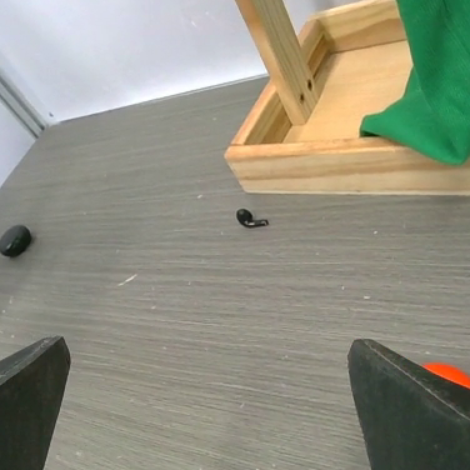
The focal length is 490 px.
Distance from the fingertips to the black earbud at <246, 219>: 338 millimeters.
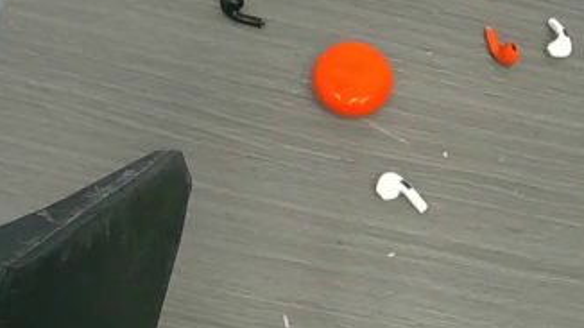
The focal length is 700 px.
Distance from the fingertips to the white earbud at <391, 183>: 268 millimeters.
